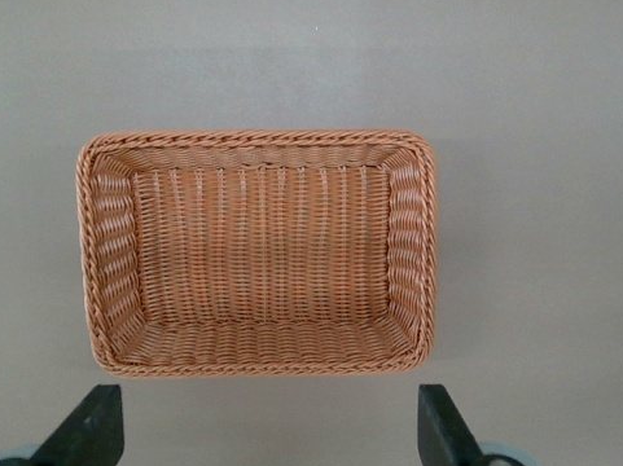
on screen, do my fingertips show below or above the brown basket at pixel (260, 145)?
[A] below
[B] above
[A]
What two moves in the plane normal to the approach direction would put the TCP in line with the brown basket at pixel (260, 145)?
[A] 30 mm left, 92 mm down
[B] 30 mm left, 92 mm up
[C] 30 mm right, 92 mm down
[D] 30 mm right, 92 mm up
[B]
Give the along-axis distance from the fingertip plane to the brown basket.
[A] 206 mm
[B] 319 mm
[B]
